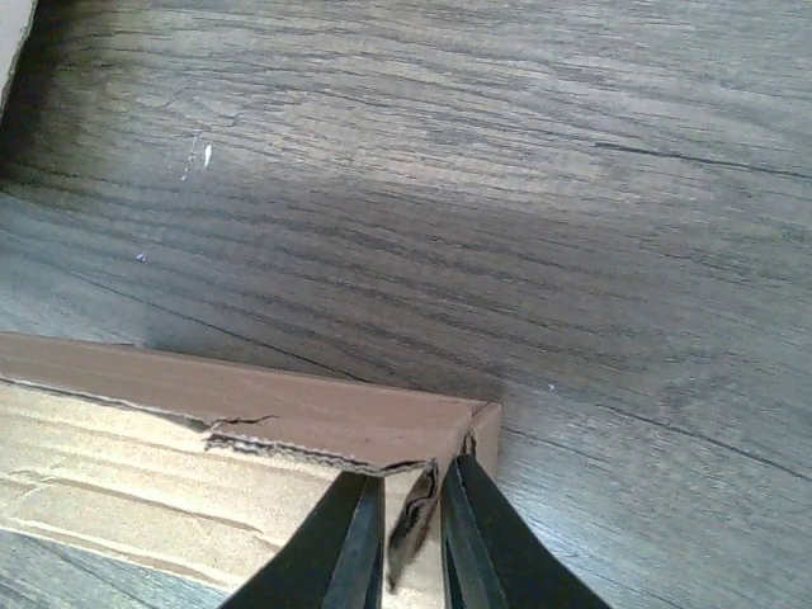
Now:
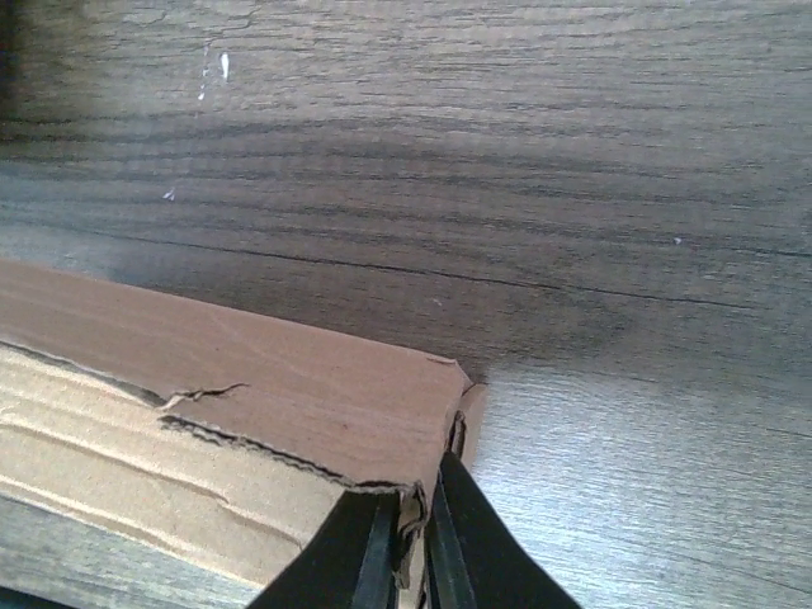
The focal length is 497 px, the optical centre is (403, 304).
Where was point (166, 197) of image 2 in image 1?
[139, 257]
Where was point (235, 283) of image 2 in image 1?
[179, 344]
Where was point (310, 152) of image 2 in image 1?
[260, 244]
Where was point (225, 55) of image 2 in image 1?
[209, 146]
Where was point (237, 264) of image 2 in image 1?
[184, 328]
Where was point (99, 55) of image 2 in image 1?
[111, 126]
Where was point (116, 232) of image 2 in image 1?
[92, 279]
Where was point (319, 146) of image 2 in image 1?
[268, 240]
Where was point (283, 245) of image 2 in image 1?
[224, 320]
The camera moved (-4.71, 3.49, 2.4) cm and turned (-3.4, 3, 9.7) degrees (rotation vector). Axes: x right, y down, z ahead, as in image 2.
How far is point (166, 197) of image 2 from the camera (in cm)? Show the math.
In image 1: (139, 257)
Lens distortion: small
Without the rotation = (139, 257) rotated by (3.4, -3, -9.7) degrees = (96, 274)
Parallax in y = 274 - 197 = 77 px
Pixels from centre = 274 - 304 = -30 px
Depth = (focal length * move down - pixels from centre * move ahead) / parallax = (497 * 3.49 - (-30) * 2.4) / 77 = (1734.53 - (-72)) / 77 = 1806.53 / 77 = 23.5 cm
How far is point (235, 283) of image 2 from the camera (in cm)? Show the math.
In image 1: (179, 344)
Lens distortion: small
Without the rotation = (179, 344) rotated by (3.4, -3, -9.7) degrees = (156, 355)
Parallax in x = 156 - 235 = -79 px
Pixels from centre = 156 - 403 = -247 px
Depth = (focal length * move right - pixels from centre * move ahead) / parallax = (497 * (-4.71) - (-247) * 2.4) / (-79) = (-2340.87 - (-592.8)) / (-79) = -1748.07 / (-79) = 22.1 cm
